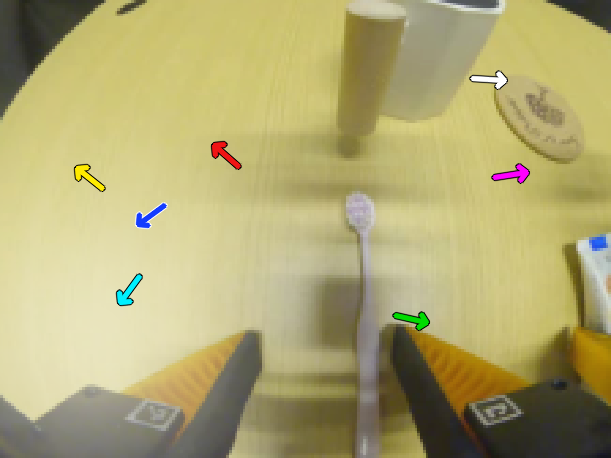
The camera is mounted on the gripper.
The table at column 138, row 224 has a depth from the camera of 7 inches.
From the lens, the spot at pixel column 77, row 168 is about 8 inches away.
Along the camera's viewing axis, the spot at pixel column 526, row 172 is 6 inches out.
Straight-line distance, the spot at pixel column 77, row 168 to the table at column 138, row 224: 4 inches.
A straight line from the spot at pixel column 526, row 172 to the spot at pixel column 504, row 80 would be 4 inches long.
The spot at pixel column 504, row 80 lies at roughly 7 inches from the camera.
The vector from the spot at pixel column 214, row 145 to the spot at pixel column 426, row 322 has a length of 7 inches.
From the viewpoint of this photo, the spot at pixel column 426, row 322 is 6 inches away.
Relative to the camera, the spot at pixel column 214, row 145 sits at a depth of 7 inches.
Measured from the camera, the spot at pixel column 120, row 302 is 6 inches away.
